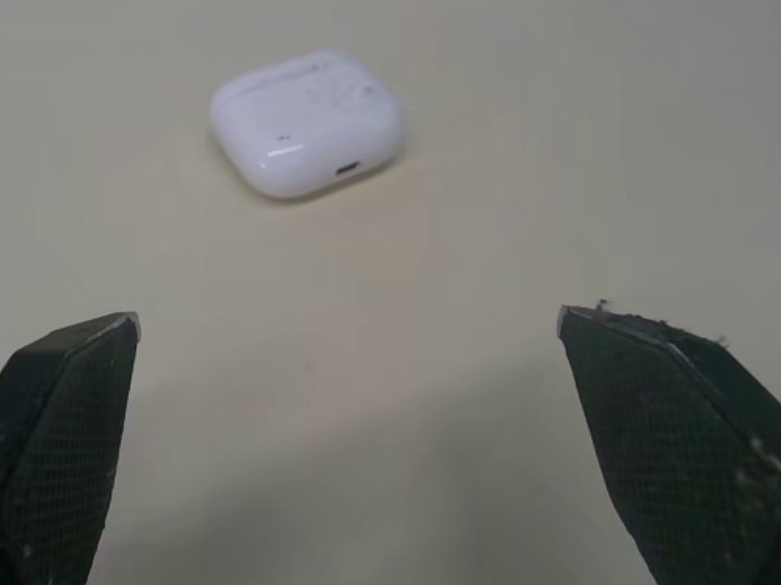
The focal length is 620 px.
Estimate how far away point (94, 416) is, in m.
0.078
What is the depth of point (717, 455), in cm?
6.4
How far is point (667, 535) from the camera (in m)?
0.072
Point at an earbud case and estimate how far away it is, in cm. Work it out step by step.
Position in the image: (309, 121)
Endpoints: (226, 155), (389, 91)
Size in pixels = sqrt((389 - 226)**2 + (155 - 91)**2) = 175 px
True size ~ 4.7 cm
Depth = focal length * true size / size in pixels = 620 * 4.7 / 175 = 16.7 cm
